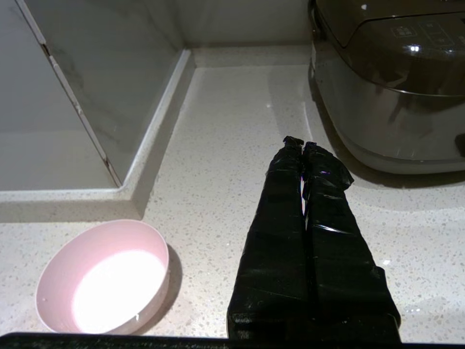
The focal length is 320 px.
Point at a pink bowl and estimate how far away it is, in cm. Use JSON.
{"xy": [104, 278], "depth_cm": 32.4}
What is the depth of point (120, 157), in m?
0.342
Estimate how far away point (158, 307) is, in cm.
29.6
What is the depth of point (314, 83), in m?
0.574
